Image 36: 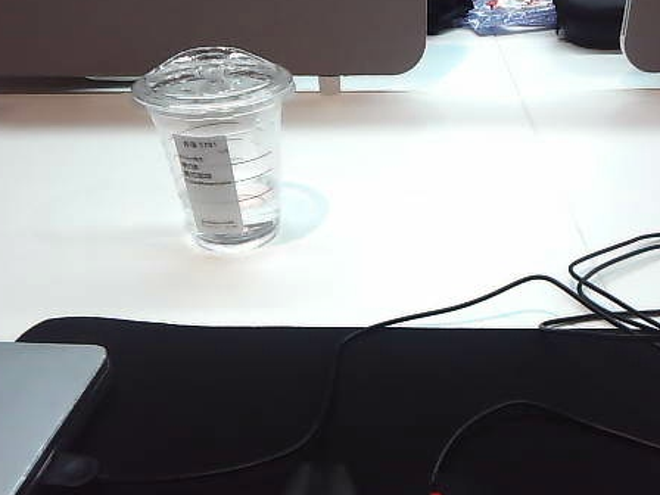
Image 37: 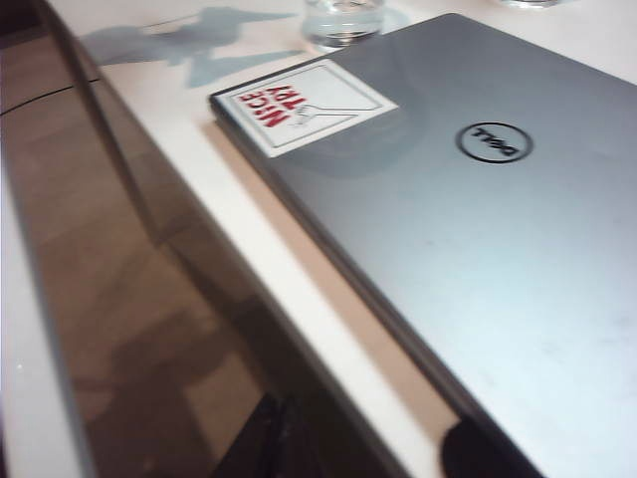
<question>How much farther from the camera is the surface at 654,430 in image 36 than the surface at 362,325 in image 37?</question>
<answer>0.084 meters</answer>
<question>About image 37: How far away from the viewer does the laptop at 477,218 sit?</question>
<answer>Roughly 0.213 meters</answer>
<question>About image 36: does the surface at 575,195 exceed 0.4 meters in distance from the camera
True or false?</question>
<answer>True</answer>
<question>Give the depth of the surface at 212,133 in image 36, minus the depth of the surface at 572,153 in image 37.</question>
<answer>0.158 meters</answer>
